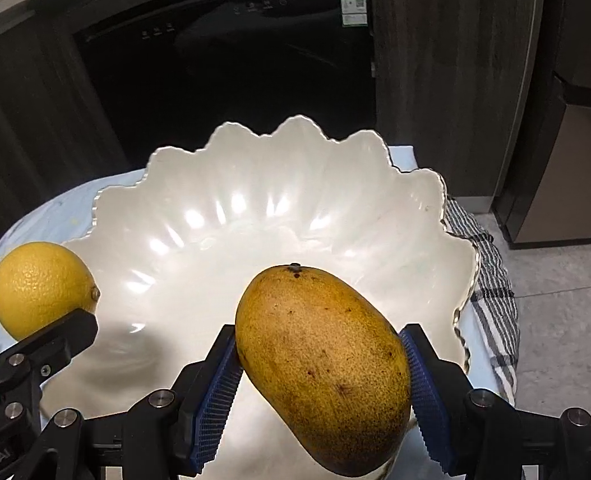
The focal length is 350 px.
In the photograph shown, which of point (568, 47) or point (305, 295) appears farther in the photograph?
point (568, 47)

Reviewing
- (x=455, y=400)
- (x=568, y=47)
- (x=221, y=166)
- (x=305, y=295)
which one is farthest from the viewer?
(x=568, y=47)

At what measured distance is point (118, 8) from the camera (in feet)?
1.596

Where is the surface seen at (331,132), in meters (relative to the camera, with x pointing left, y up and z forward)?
(-0.073, 0.227, 0.705)

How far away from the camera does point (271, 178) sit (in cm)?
28.7

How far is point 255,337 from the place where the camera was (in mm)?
105

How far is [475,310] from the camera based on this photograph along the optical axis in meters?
0.209

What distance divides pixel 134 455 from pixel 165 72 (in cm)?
70.8

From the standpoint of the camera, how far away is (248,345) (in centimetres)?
10.6

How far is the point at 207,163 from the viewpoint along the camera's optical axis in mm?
288

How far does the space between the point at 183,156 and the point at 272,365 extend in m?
0.233

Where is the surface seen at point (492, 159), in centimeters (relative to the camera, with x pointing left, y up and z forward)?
(-46.5, 19.3, 71.0)

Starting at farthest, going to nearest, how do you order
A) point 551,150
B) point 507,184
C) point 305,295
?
point 507,184
point 551,150
point 305,295

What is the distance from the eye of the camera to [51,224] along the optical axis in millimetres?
360

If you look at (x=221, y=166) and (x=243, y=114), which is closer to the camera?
(x=221, y=166)

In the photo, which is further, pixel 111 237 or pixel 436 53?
pixel 436 53

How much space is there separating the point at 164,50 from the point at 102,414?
0.633m

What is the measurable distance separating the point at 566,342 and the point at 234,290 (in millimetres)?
784

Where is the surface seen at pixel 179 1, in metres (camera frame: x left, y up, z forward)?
(0.217, 0.426, 0.490)

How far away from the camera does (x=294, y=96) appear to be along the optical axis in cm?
64.5

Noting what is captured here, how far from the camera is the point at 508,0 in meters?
0.422

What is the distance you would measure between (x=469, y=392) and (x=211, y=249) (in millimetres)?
240

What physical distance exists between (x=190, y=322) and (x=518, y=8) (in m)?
0.709
